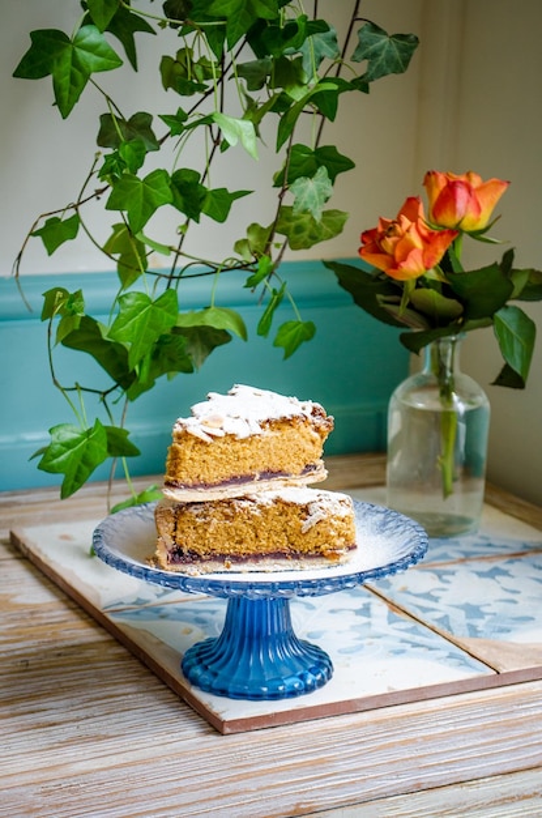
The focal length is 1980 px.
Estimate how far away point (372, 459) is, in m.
1.799
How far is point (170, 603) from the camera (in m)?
1.377
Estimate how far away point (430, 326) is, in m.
1.507
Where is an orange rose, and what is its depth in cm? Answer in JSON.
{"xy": [405, 243], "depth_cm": 142.7}
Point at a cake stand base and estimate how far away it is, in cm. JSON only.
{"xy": [257, 655], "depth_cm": 122.0}
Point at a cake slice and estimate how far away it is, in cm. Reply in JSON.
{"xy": [257, 532], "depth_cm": 119.7}
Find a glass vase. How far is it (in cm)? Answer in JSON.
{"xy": [439, 443], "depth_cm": 153.1}
